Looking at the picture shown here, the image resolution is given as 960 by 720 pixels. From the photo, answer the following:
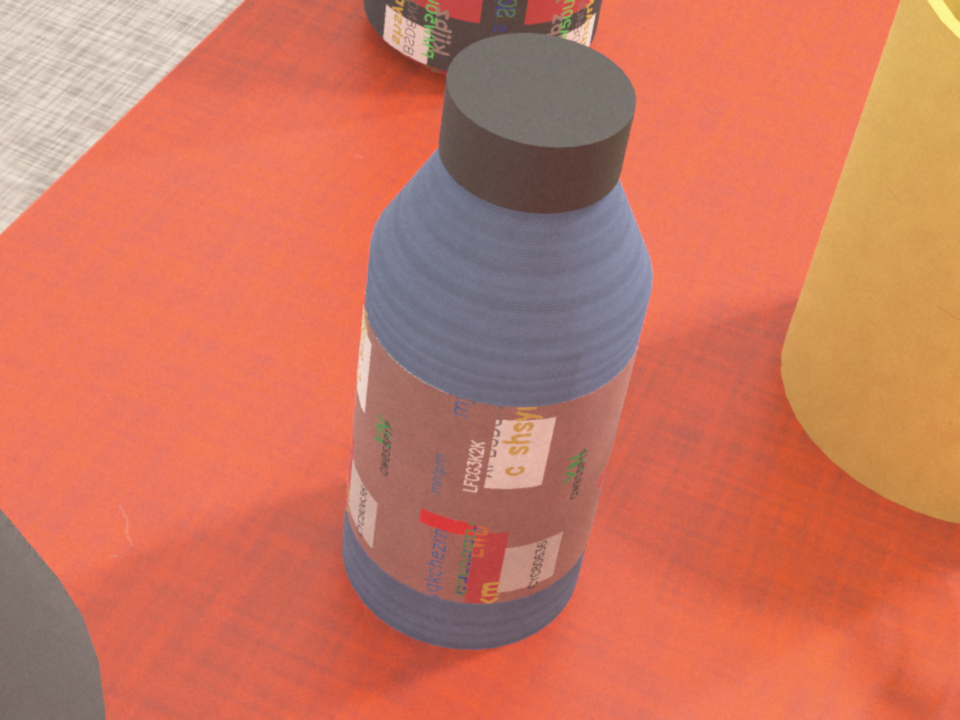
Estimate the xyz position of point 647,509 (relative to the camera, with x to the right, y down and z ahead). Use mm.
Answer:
(36, 32, 356)

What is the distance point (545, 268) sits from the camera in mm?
265

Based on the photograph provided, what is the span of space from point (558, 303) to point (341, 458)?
4.05 inches

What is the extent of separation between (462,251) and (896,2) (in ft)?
0.972

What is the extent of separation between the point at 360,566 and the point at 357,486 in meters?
0.020

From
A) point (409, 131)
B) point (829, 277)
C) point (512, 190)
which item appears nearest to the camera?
point (512, 190)

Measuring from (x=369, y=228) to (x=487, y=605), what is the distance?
0.126m

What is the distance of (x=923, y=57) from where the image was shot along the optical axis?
314 millimetres

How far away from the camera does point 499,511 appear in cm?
29.6

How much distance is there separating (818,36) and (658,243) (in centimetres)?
11.6

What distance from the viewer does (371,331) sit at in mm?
287

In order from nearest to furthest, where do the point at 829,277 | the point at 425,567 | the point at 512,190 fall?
the point at 512,190
the point at 425,567
the point at 829,277

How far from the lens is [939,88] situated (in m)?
0.311

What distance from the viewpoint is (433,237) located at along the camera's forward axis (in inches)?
10.58

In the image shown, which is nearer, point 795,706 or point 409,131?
point 795,706

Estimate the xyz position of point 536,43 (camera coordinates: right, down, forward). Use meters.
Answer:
(0.009, -0.051, 0.270)

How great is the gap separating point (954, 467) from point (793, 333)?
51 millimetres

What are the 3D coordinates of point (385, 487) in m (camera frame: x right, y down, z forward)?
(-0.017, 0.023, 0.303)

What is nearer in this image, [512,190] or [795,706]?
[512,190]

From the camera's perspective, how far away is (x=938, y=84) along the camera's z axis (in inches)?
12.24

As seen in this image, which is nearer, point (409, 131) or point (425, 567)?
point (425, 567)

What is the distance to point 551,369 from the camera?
0.893 ft

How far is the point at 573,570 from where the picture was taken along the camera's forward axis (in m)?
0.326
